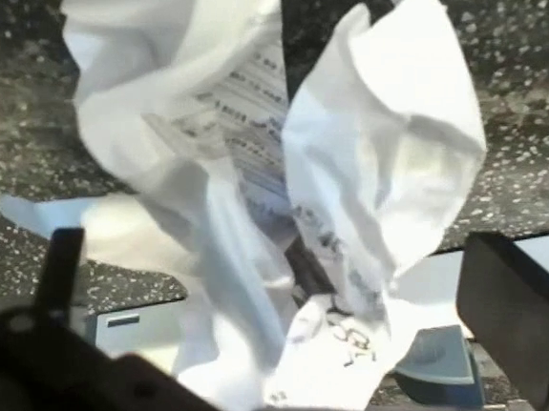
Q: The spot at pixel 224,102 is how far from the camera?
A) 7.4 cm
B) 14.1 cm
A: B)
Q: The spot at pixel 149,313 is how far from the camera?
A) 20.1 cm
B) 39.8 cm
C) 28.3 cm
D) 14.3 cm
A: C)
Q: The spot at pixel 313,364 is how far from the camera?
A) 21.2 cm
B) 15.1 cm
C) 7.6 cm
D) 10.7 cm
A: B)
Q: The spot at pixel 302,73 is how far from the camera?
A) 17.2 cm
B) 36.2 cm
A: A)
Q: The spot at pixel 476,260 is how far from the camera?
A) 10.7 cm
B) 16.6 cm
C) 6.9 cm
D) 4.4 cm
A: B)
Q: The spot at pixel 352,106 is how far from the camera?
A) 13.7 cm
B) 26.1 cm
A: A)
